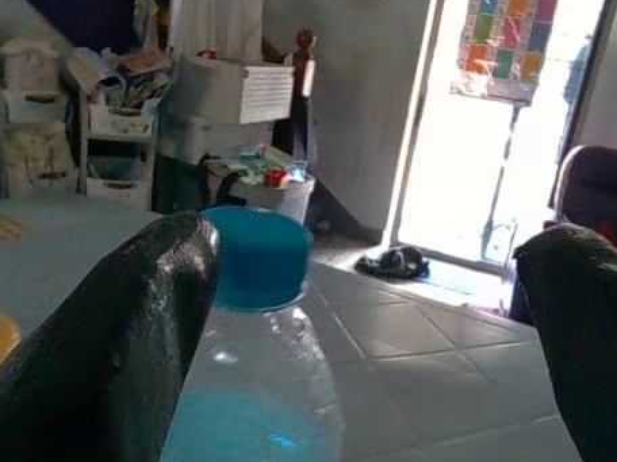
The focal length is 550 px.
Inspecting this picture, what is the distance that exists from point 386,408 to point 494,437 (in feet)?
0.28

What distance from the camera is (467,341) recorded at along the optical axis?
0.58 metres

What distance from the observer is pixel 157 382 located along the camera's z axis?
0.237 ft

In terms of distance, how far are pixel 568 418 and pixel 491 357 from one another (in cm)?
49.9

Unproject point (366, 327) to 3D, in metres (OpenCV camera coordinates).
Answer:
(0.060, 0.100, 0.567)

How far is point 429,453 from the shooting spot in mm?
396

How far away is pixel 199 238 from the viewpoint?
0.310ft

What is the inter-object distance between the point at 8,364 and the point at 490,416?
1.481 ft

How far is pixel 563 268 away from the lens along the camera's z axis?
0.09 meters

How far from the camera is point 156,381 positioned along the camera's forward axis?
7.2cm

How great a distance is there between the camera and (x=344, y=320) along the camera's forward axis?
1.892ft

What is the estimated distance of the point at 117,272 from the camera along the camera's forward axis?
0.07 metres

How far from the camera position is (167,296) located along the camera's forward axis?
0.08 metres

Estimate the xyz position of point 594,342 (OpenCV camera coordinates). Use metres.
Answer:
(0.040, 0.016, 0.076)

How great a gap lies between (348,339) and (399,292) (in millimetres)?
154

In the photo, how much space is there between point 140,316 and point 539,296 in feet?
0.22

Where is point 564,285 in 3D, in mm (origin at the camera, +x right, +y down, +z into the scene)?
(40, 9, 85)

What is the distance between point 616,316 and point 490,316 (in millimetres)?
611
